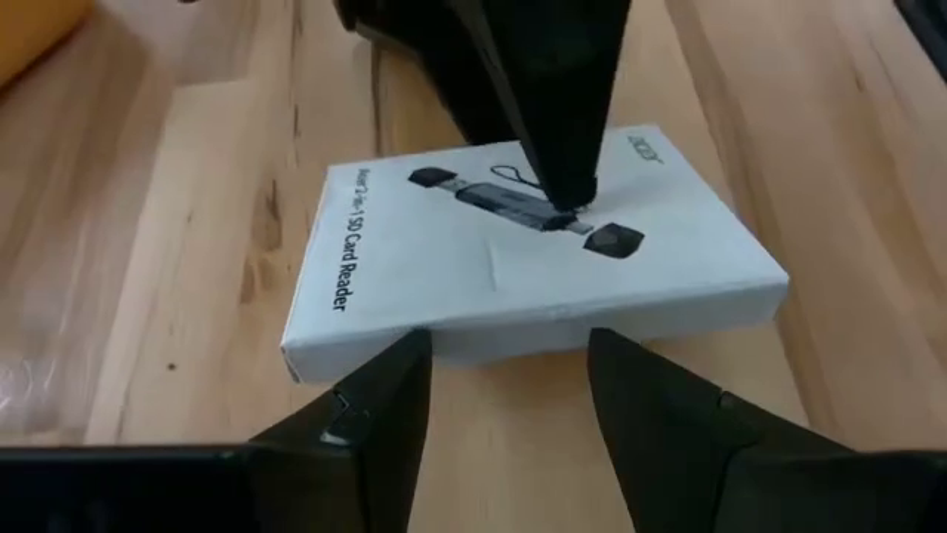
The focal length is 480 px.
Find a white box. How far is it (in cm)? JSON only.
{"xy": [429, 258], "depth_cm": 12.2}
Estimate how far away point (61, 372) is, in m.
0.156
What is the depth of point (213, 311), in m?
0.162
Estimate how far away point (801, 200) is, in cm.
16.5
